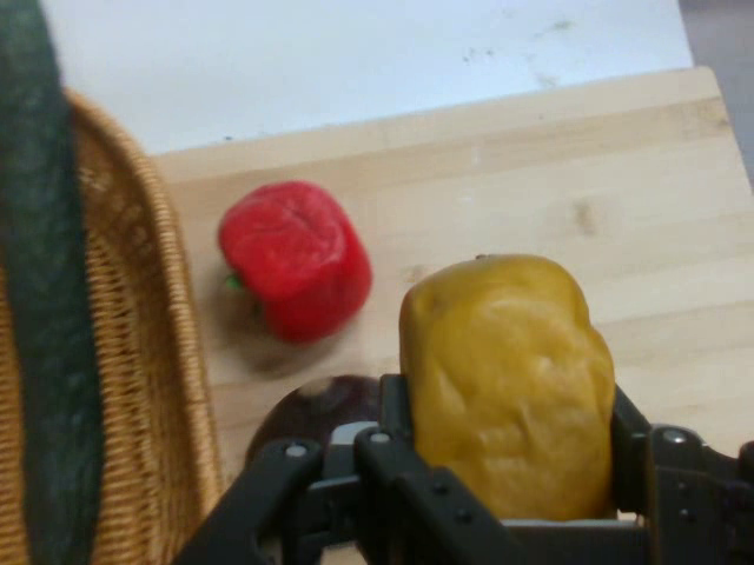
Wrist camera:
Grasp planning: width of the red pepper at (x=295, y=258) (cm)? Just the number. 5.6
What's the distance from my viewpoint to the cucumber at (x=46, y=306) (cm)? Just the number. 31.5
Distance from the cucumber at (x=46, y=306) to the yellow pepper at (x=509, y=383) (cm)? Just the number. 24.0
